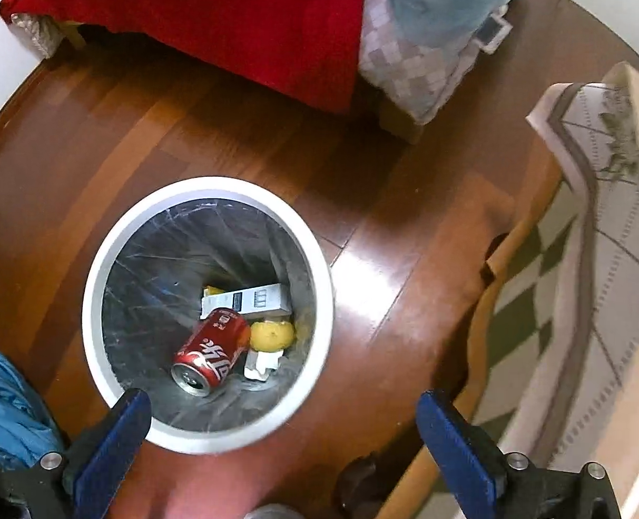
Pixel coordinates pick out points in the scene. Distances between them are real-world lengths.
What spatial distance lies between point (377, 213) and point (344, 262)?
110 millimetres

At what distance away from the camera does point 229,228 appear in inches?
13.53

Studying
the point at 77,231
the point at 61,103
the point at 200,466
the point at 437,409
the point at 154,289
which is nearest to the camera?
the point at 437,409

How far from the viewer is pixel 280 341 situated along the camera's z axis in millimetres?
417

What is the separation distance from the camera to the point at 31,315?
0.537 m

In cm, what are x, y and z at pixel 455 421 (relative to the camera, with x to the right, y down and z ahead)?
(4.3, 4.7, 8.4)

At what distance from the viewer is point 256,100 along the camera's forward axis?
664mm

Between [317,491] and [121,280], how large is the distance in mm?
437

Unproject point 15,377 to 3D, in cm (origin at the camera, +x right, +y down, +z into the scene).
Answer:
(-62.9, 22.5, 41.5)

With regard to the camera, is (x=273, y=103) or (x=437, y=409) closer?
(x=437, y=409)

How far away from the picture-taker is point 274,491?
431 mm

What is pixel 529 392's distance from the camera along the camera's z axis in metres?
0.175

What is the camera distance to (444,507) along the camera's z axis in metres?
0.161

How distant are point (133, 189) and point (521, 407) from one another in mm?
743

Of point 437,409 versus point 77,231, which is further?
point 77,231

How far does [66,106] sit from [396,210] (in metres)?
1.069

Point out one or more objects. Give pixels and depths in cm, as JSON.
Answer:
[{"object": "can", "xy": [212, 350], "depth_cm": 34.4}, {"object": "bin", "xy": [207, 442], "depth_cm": 22.2}]

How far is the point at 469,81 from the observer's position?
67.4 cm
